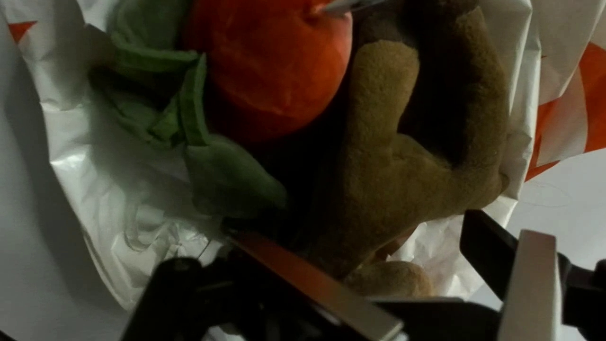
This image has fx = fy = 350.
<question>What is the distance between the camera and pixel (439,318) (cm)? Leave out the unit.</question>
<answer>8.8</answer>
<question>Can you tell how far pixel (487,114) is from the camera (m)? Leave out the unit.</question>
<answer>0.149</answer>
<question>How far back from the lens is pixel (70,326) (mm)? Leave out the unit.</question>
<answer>278</answer>
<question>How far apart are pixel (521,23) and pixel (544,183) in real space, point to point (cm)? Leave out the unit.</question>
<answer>14.3</answer>
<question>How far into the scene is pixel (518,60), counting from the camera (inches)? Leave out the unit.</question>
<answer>6.3</answer>
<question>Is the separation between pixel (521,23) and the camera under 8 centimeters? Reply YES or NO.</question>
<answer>NO</answer>
